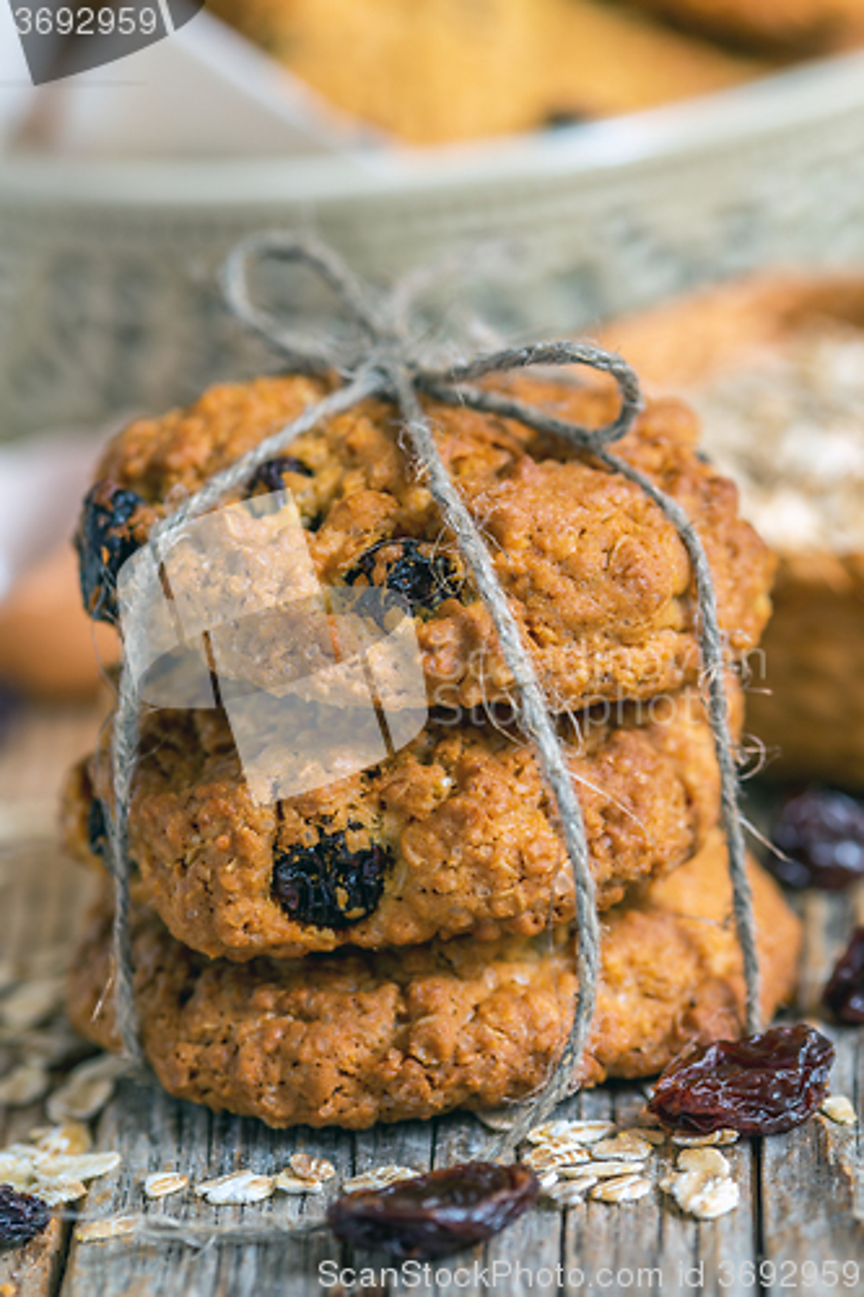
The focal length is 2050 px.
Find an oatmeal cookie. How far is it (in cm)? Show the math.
Position in the image: (437, 1010)
Edge pixels: (94, 1041), (795, 963)
Apparent span = sqrt((795 - 94)^2 + (1041 - 963)^2) = 705 px
True span: about 7.4 cm
Depth = focal length * true span / apparent span = 2050 * 7.4 / 705 = 21.5 cm
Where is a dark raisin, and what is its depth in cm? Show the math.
Position in the image: (434, 1210)
Edge pixels: (333, 1230), (538, 1189)
Apparent span = sqrt((538 - 333)^2 + (1230 - 1189)^2) = 209 px
True span: about 2.0 cm
Depth = focal length * true span / apparent span = 2050 * 2.0 / 209 = 19.6 cm
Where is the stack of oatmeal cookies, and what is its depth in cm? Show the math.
Position in the image: (460, 808)
Edge pixels: (315, 1124), (559, 387)
Apparent span = sqrt((559 - 315)^2 + (1124 - 387)^2) = 776 px
True span: about 8.0 cm
Depth = focal length * true span / apparent span = 2050 * 8.0 / 776 = 21.1 cm
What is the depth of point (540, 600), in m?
0.207
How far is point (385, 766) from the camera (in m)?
0.210
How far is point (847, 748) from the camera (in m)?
0.283
